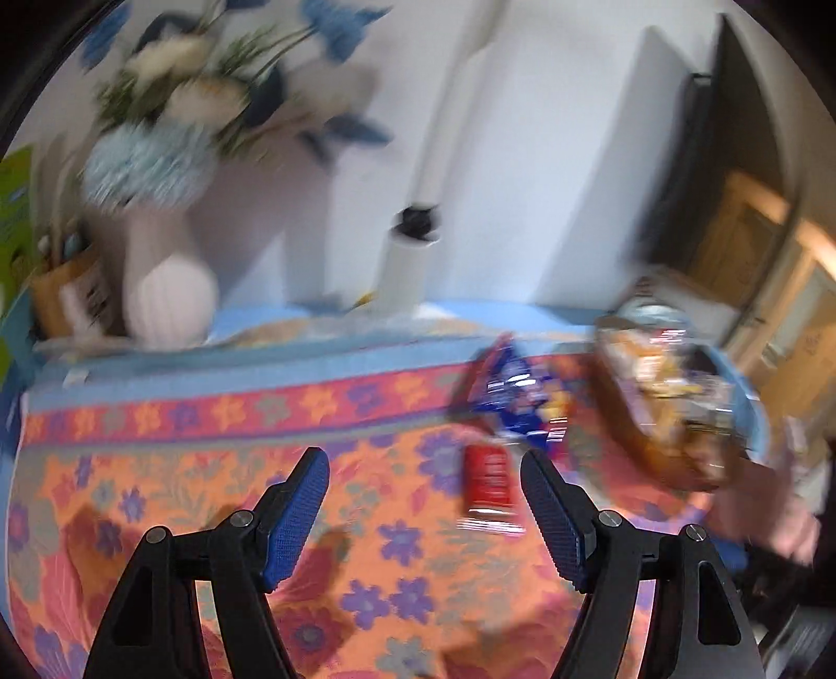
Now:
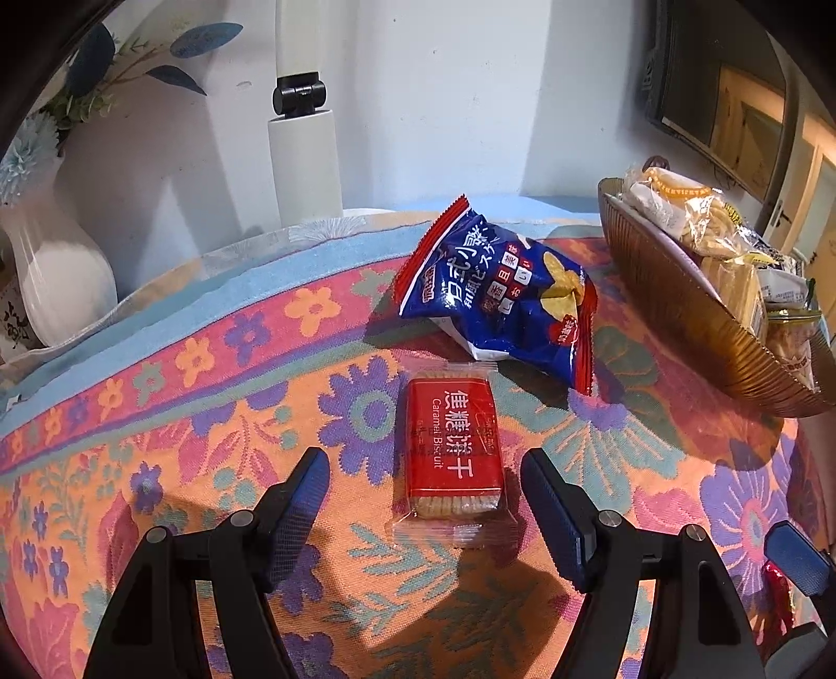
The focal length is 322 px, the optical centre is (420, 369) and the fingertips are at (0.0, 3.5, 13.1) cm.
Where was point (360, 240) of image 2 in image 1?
[443, 345]
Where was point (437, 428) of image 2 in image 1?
[483, 471]
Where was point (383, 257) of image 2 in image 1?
[455, 361]
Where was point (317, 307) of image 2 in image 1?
[415, 389]
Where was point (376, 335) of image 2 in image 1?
[449, 414]
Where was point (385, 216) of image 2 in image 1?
[451, 322]
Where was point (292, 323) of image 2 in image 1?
[398, 396]
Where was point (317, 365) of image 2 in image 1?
[415, 426]
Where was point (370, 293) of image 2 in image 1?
[447, 386]
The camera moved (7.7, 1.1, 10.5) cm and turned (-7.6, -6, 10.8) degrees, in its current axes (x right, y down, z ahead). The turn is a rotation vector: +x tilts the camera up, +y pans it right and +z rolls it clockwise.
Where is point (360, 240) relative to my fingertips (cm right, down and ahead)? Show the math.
Match in image 1: (443, 345)
Lens distortion: small
With the camera's turn undone = (443, 345) rotated by (7.6, 6, -10.8) degrees = (469, 294)
Parallax in x = 469 − 360 = 109 px
Pixels from centre = 469 − 420 = 49 px
Depth = (focal length × move right − pixels from centre × move ahead) / parallax = (322 × 7.7 − 49 × 10.5) / 109 = (2479.4 − 514.5) / 109 = 1964.9 / 109 = 18.0 cm
Right of the camera ≈ -3.6 cm
Down from the camera ≈ -7.8 cm
Offset = (right, down, depth) − fingertips = (-3.6, -7.8, 18.0) − (0.0, 3.5, 13.1) = (-3.6, -11.3, 4.9) cm
Between the fingers? no
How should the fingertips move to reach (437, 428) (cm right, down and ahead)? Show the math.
Match in image 1: (483, 471)
Lens distortion: too large to triangulate
Estimated depth ≈ 12.3 cm
Right of the camera = (x − centre x) × depth / focal length = (437 − 420) × 12.3 / 322 = 0.6 cm
Down from the camera = (y − centre y) × depth / focal length = (428 − 369) × 12.3 / 322 = 2.3 cm
Offset = (right, down, depth) − fingertips = (0.6, 2.3, 12.3) − (0.0, 3.5, 13.1) = (0.6, -1.2, -0.8) cm
Between the fingers? maybe
